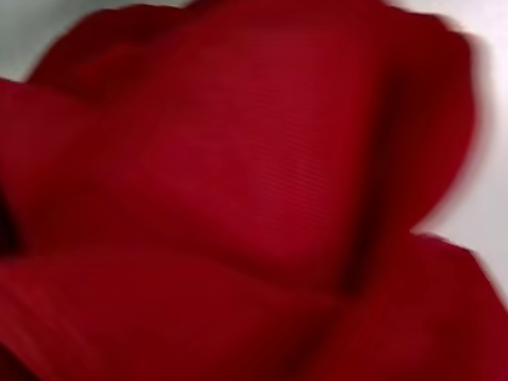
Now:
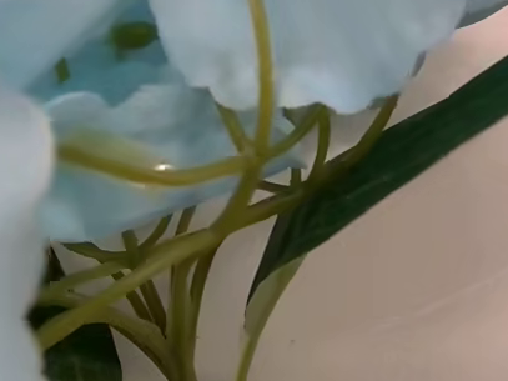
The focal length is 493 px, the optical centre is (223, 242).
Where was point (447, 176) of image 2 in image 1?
out of view
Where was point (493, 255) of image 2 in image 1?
out of view
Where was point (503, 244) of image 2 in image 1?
out of view
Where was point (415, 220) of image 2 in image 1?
out of view
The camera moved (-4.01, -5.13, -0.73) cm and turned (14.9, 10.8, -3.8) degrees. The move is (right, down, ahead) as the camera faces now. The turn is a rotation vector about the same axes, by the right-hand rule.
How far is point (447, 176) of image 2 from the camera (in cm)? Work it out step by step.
Same point in image 1: out of view, so can't triangulate
Depth by eye: about 11.5 cm
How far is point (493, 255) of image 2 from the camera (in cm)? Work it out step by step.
Same point in image 1: out of view, so can't triangulate
Depth by eye: about 11.5 cm
